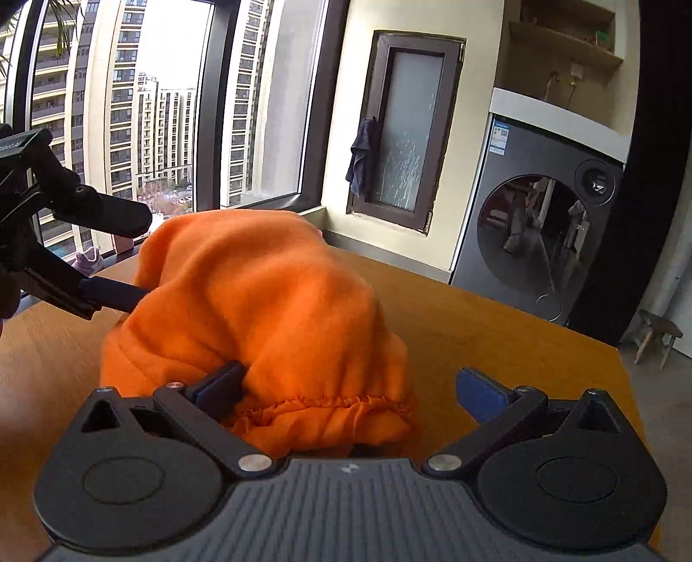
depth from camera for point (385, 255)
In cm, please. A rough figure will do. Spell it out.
One hundred seventy-one centimetres.
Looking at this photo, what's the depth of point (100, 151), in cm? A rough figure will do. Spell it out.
Seventy-one centimetres.
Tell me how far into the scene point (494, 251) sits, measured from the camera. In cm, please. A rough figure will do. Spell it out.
One hundred thirty-five centimetres.
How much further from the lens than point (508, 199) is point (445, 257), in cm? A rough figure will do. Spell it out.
Thirty-three centimetres.
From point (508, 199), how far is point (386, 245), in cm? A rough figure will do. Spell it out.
Sixty-nine centimetres.
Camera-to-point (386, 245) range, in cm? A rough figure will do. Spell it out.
One hundred seventy centimetres.
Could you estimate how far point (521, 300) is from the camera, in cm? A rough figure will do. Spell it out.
One hundred thirty-eight centimetres.
